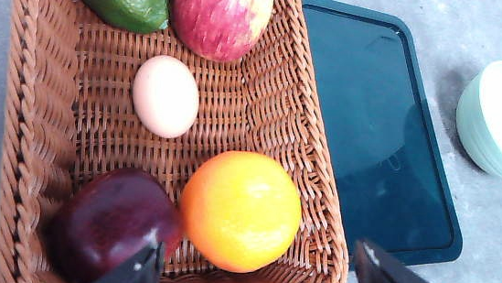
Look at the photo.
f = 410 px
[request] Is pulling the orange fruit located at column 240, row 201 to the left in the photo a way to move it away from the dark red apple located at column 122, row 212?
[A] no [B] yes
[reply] A
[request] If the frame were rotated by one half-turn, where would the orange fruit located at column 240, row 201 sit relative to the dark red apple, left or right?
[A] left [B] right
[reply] A
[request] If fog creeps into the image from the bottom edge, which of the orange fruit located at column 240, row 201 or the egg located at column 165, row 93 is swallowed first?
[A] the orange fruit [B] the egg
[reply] A
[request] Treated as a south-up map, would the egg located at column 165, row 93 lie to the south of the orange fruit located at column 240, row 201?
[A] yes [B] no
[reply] A
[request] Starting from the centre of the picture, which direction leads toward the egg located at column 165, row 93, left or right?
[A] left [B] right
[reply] A
